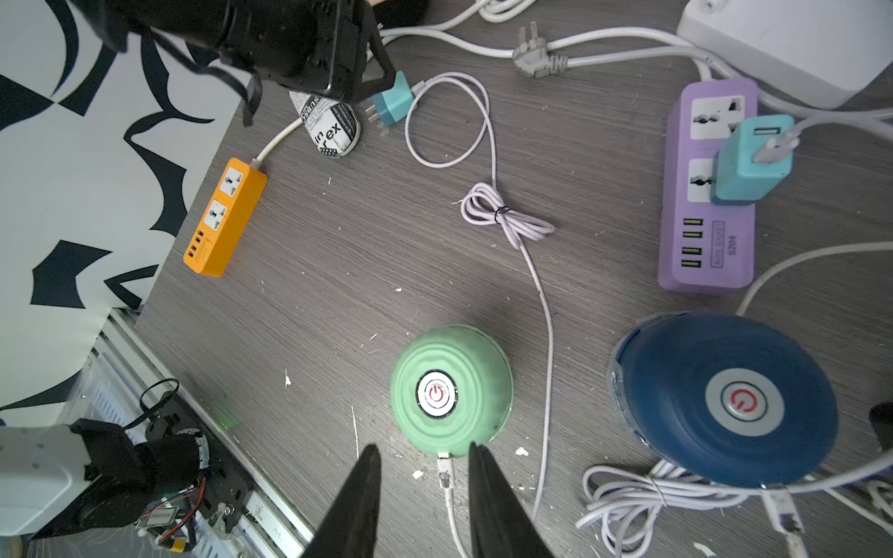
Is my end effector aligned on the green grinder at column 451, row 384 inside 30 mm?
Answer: Nope
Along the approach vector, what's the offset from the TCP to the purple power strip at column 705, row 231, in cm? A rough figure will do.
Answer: 17 cm from the fingertips.
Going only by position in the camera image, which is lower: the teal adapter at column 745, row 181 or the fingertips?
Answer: The fingertips are lower in the camera image.
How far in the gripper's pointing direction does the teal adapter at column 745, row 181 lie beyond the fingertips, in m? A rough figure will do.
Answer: 0.15 m more.
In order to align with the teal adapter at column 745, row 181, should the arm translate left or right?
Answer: right
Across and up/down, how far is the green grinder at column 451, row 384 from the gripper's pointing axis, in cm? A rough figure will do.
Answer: It's 1 cm right and 6 cm down in the gripper's frame.
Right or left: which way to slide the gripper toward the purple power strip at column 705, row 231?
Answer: right
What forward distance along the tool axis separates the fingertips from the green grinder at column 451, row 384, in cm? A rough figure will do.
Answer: The green grinder at column 451, row 384 is 9 cm ahead.
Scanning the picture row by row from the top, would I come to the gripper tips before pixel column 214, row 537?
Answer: Yep.
